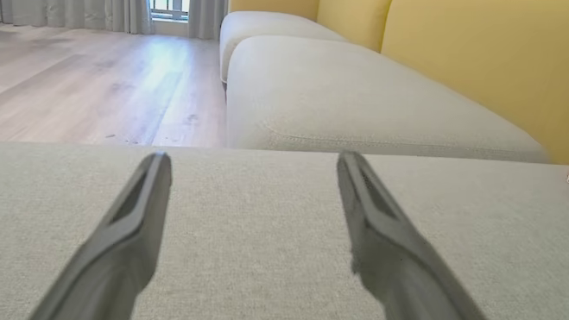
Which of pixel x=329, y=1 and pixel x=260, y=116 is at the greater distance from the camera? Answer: The farther one is pixel x=329, y=1.
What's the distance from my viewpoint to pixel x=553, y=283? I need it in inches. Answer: 12.5 inches or so.
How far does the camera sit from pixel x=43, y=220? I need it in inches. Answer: Around 12.3 inches.
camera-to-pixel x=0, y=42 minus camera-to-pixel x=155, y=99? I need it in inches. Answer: That's about 29.9 inches.
